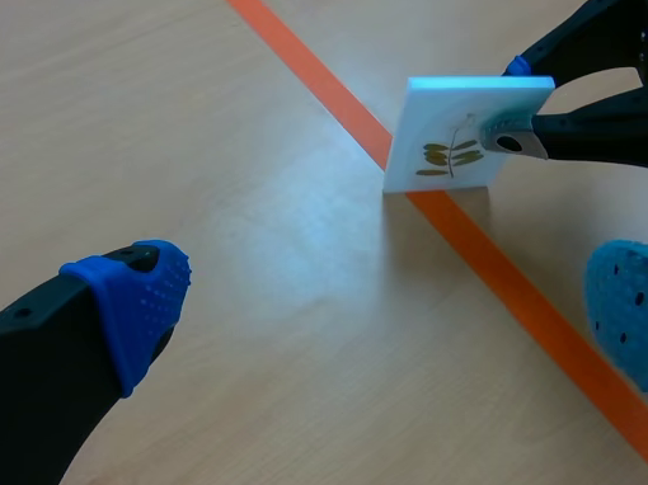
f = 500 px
### Please report the distance between the lens and the surface at (474, 212). No need to be exact.
Roughly 27 centimeters.

### camera to the surface at (375, 484) distance pls
No need to be exact.
22 centimeters or so.

### whats closer to the camera the surface at (432, 42) or the surface at (211, 257)
The surface at (211, 257), it seems.

### Estimate how far the surface at (398, 262) lies from the surface at (211, 257) in the physical scene. No need to be exact.
Straight line: 10 centimeters.

### Tell me how far it is between the surface at (474, 212) and the surface at (50, 217). No need to be exact.
~23 centimeters

### is the surface at (50, 217) closer than 20 centimeters to the camera
True or false?
False

